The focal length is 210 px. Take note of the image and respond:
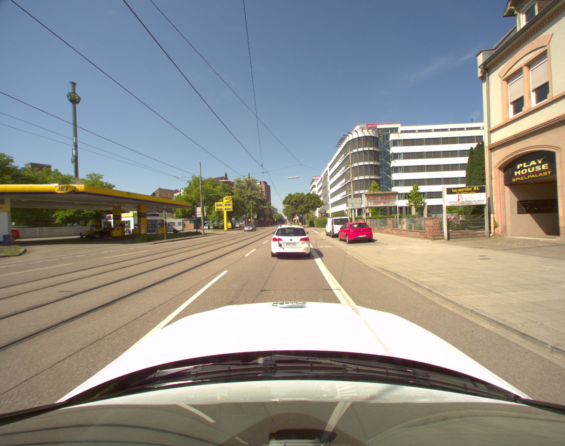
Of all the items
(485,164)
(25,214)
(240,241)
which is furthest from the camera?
(25,214)

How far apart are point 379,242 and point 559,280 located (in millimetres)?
9212

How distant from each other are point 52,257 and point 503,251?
23.1 meters

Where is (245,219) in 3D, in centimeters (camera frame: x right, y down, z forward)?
(-1378, -63, 7097)

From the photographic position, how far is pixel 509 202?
11.6 metres

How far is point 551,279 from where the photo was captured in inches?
173

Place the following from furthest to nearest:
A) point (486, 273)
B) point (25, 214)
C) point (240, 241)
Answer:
1. point (25, 214)
2. point (240, 241)
3. point (486, 273)

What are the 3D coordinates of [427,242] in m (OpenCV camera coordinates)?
(7.43, 1.10, 11.15)

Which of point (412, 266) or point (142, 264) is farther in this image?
point (142, 264)

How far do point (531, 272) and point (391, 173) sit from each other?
5019cm

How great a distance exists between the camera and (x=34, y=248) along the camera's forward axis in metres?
17.4

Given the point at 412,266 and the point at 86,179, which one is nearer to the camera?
the point at 412,266

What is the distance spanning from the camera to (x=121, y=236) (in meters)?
29.9

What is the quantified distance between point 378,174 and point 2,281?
52398 millimetres

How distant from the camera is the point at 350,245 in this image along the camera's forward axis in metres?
13.1

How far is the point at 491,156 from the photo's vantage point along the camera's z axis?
11.5 metres

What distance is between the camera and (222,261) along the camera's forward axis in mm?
8448

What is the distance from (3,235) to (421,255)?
3200cm

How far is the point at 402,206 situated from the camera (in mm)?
49309

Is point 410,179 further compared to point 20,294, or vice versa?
point 410,179

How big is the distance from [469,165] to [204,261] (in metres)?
15.9

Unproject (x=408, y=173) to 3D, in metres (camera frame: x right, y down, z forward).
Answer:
(28.44, -11.09, 49.22)

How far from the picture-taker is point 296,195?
53436 mm
